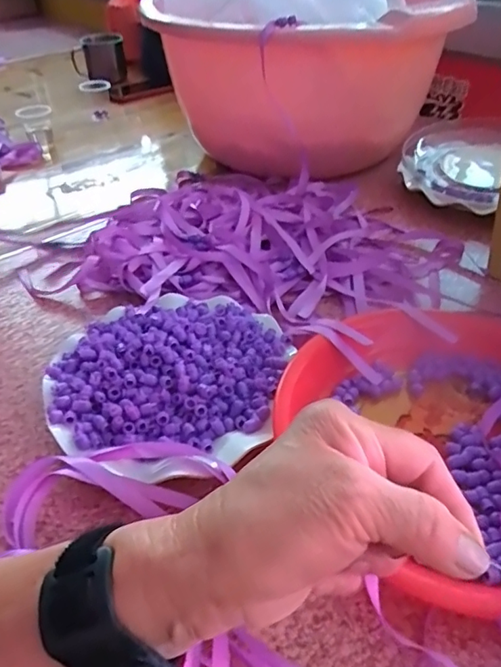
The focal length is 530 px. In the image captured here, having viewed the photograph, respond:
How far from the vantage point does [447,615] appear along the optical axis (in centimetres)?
28.0

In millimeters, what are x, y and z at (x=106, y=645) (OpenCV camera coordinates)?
(-56, 121, 206)

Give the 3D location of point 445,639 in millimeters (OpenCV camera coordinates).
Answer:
(100, 157, 273)

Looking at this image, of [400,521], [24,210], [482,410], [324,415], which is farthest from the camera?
[24,210]

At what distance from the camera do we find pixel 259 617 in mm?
214

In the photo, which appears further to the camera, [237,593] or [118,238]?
[118,238]

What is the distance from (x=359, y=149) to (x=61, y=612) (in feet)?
2.02

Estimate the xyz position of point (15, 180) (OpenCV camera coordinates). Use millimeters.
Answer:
(-324, -211, 732)

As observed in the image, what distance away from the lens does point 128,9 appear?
3.971 ft

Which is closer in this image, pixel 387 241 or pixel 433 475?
pixel 433 475

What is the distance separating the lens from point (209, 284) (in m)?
0.51

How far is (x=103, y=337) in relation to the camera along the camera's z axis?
40.6 centimetres

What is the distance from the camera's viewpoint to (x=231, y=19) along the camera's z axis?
0.56 metres

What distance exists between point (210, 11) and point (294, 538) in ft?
1.81

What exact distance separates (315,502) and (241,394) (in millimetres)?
184

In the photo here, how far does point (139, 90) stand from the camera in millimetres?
1055

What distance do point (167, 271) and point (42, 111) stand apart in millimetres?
464

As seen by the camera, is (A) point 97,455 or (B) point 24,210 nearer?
(A) point 97,455

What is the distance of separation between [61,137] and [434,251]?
1.989 feet

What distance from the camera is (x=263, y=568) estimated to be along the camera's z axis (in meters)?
0.19

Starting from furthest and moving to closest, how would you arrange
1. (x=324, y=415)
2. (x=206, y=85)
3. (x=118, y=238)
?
1. (x=206, y=85)
2. (x=118, y=238)
3. (x=324, y=415)

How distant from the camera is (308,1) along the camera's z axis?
0.55m

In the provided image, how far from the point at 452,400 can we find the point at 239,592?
0.24 metres
